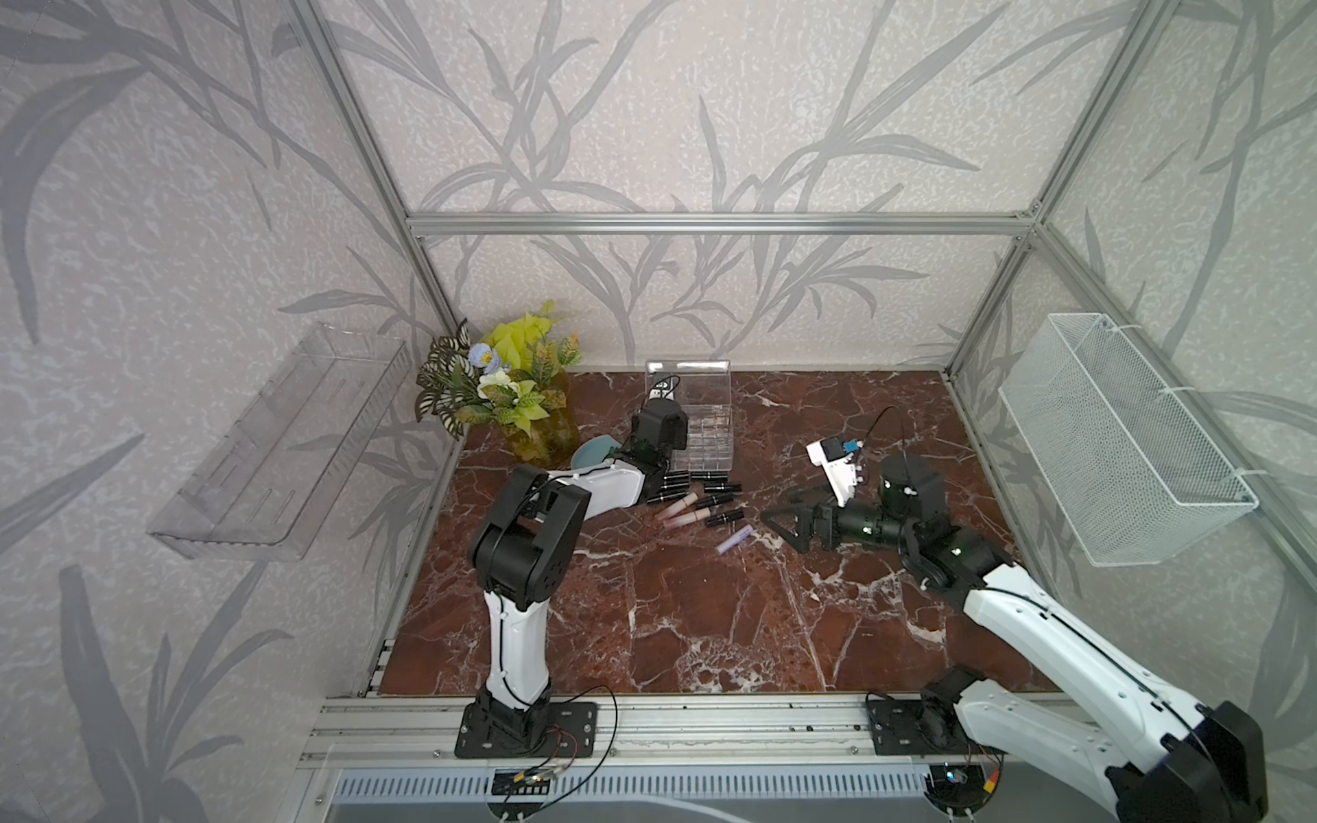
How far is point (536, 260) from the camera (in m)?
1.04
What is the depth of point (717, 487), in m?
1.01
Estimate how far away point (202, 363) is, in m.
0.59
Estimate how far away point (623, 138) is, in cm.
87.1
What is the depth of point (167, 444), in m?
0.55
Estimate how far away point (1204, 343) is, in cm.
67.7
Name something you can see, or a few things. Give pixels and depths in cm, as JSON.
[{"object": "white wire mesh basket", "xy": [1142, 486], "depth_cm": 61.7}, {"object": "artificial flower plant vase", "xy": [513, 376], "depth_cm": 90.8}, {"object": "black lipstick silver band", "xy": [716, 521], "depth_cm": 96.7}]
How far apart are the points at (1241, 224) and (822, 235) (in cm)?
58.7
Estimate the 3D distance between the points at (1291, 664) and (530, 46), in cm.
127.1
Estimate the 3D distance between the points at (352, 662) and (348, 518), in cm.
24.0
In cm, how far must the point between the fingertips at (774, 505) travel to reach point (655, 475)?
18.3
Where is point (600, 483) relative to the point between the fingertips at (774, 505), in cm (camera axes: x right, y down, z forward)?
-23.5, -4.7, -10.3
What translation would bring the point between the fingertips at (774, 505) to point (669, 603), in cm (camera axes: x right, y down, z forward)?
-15.9, 19.6, 13.9
